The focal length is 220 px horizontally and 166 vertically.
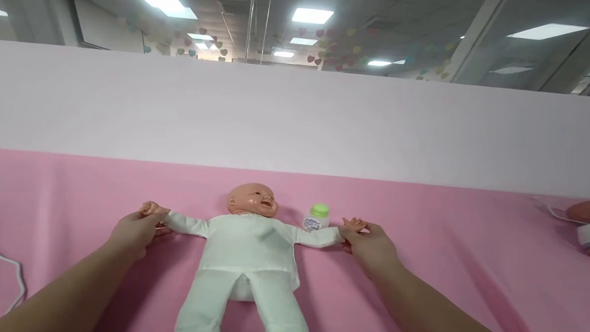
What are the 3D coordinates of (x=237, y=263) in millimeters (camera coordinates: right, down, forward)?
(-91, 208, 325)

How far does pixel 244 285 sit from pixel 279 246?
106 millimetres

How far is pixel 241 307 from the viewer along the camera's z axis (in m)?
0.31

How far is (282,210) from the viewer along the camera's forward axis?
609 millimetres

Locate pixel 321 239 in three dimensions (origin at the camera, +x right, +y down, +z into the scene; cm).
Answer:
(5.2, 20.4, 46.4)

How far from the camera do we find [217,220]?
43.1 cm

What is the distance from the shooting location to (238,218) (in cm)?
43.4

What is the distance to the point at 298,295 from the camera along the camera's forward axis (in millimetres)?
353

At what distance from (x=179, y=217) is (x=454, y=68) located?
2.78m

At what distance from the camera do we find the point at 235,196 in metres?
0.47

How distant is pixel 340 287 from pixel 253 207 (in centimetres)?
24.1

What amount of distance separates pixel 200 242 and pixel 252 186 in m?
0.20

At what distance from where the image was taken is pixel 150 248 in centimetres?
37.7

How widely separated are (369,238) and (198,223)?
34.2 cm

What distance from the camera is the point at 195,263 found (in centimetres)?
36.4

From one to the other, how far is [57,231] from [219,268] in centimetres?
38.6

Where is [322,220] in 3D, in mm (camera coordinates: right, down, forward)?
(59, 166, 514)

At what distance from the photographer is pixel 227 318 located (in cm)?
28.8
